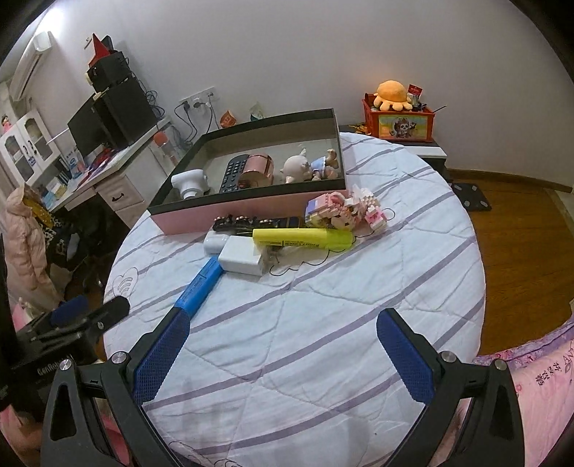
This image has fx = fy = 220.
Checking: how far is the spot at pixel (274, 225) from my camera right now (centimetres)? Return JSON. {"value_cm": 24.9}
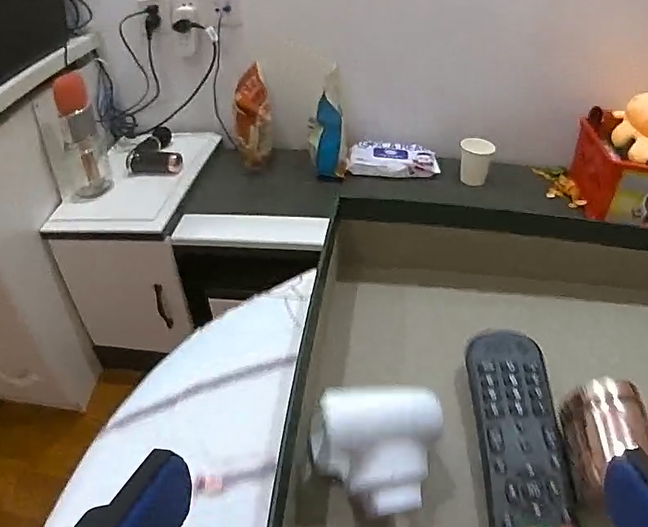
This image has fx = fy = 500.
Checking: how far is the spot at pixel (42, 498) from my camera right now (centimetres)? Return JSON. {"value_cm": 91.7}
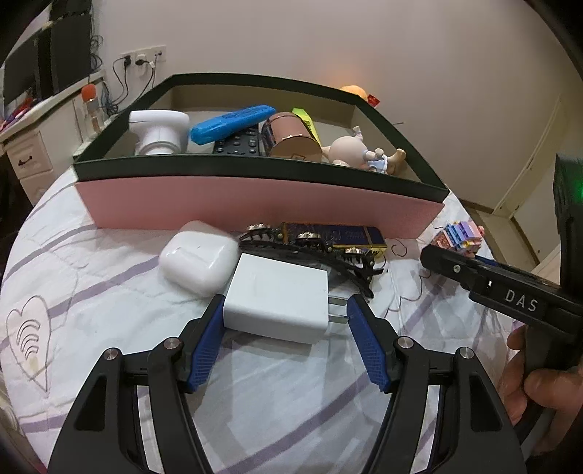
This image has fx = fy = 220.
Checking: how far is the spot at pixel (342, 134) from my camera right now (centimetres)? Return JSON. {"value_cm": 28.9}
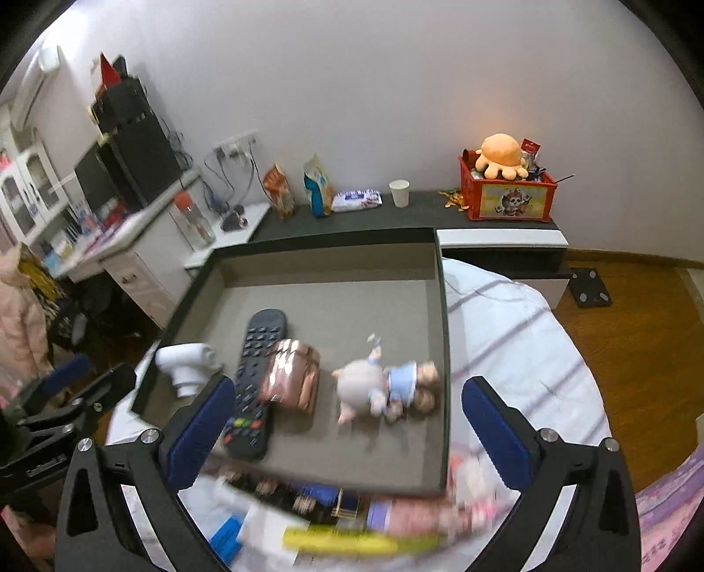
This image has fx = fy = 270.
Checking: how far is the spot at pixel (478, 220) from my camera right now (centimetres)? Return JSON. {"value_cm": 83.0}
